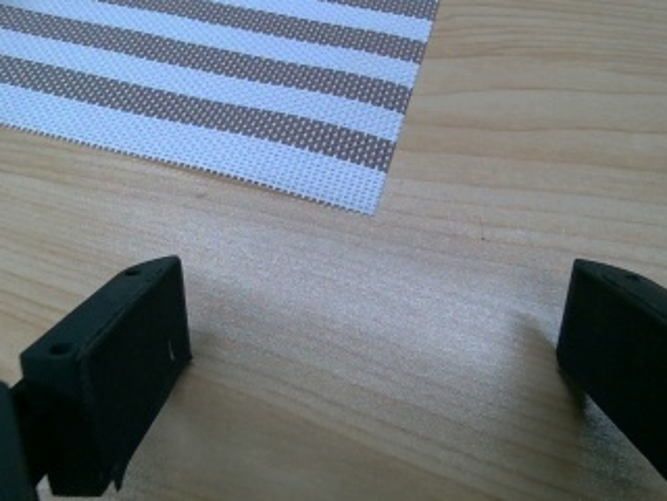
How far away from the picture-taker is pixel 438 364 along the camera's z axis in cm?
10.0

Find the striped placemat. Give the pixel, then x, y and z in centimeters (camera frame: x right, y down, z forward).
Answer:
[205, 84], at (-4.0, -5.2, 14.0)

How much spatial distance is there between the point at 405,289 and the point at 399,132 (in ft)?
0.161

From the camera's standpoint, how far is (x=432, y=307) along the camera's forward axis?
0.106 meters

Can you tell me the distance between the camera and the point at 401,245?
114 mm

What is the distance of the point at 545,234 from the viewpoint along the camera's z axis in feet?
0.378

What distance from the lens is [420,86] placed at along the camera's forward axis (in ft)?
0.461

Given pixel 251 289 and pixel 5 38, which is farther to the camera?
pixel 5 38

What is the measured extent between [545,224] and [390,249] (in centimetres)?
4.1

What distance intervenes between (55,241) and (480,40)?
0.467ft

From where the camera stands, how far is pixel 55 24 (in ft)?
0.508

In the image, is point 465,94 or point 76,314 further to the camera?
point 465,94

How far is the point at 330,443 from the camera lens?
92mm

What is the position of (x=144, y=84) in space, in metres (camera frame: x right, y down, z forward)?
(-0.059, -0.052, 0.140)

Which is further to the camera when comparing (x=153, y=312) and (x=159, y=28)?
(x=159, y=28)

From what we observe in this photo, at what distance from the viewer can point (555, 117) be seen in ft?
0.442

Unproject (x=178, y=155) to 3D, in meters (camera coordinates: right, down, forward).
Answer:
(-0.044, -0.027, 0.127)

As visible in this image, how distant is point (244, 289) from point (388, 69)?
0.278ft
